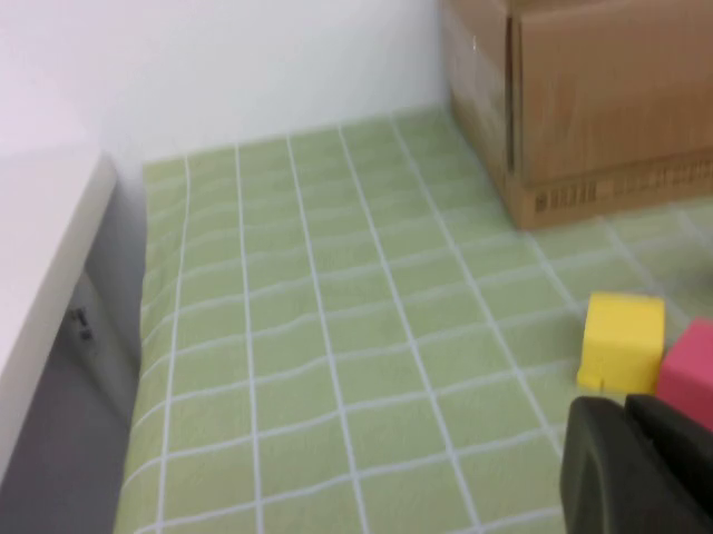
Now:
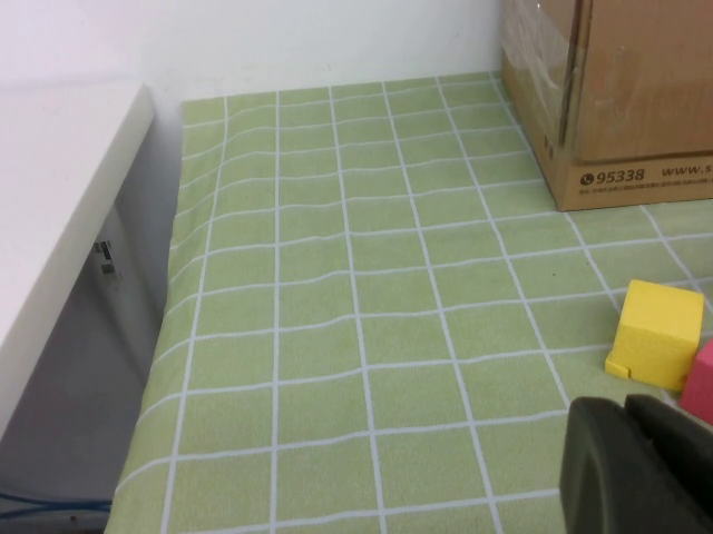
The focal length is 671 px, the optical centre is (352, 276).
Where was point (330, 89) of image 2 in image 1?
[288, 136]
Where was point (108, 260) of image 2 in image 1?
[85, 326]
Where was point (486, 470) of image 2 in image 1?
[470, 499]
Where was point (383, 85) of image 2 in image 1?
[339, 127]
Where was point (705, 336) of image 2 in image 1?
[669, 339]
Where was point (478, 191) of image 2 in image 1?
[439, 220]
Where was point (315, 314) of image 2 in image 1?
[289, 360]
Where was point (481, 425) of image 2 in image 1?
[462, 454]
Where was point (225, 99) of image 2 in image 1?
[185, 155]
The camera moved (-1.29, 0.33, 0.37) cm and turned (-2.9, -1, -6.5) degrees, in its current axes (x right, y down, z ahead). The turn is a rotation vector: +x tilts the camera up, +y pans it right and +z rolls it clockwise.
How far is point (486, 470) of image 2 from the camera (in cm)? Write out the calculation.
Same point in image 1: (470, 499)
Lens distortion: small
With the camera's turn undone = (470, 499) rotated by (2.9, 1, 6.5) degrees = (456, 475)
Parallax in x = 456 - 486 = -30 px
Pixels from centre = 456 - 352 = 104 px
Depth = (focal length × move right - pixels from centre × move ahead) / parallax = (671 × (-1.29) - 104 × 0.37) / (-30) = (-865.59 - 38.48) / (-30) = -904.07 / (-30) = 30.1 cm
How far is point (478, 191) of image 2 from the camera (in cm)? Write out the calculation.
Same point in image 1: (439, 220)
Lens distortion: small
With the camera's turn undone = (439, 220) rotated by (2.9, 1, 6.5) degrees = (459, 196)
Parallax in x = 459 - 478 = -19 px
Pixels from centre = 459 - 352 = 107 px
Depth = (focal length × move right - pixels from centre × move ahead) / parallax = (671 × (-1.29) - 107 × 0.37) / (-19) = (-865.59 - 39.59) / (-19) = -905.18 / (-19) = 47.6 cm
